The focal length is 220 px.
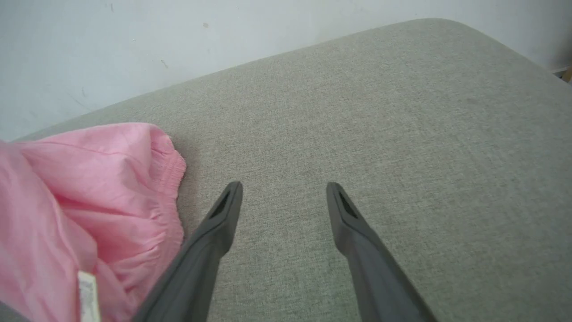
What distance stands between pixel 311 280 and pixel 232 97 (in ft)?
0.770

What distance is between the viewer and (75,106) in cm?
54.0

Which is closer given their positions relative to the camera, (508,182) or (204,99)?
(508,182)

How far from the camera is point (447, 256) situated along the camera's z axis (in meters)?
0.136

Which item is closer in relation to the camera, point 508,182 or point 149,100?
point 508,182

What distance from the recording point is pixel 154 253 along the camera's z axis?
0.499ft

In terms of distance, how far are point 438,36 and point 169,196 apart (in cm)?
38.9

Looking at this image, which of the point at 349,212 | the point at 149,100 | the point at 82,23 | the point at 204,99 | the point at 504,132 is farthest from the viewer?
the point at 82,23

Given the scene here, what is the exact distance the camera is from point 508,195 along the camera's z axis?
0.148 meters

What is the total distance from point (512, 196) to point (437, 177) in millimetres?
49

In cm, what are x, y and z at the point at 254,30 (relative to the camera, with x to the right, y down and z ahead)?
(-6.2, -26.6, 45.0)

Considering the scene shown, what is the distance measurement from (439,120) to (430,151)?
0.040 metres

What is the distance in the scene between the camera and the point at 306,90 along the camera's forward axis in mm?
265

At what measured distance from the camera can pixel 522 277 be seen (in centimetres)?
12.2

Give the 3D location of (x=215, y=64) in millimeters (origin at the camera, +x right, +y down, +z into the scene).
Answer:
(-157, -216, 496)

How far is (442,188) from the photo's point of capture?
16.1cm

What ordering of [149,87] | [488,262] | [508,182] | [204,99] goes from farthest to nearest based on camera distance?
[149,87]
[204,99]
[508,182]
[488,262]

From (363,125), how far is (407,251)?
0.114 m

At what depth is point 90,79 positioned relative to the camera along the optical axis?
0.492 meters

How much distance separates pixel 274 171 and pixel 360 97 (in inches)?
4.98

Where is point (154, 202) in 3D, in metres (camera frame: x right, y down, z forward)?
(-0.103, 0.034, 0.173)

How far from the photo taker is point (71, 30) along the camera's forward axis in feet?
1.342

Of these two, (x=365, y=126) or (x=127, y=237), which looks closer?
(x=127, y=237)
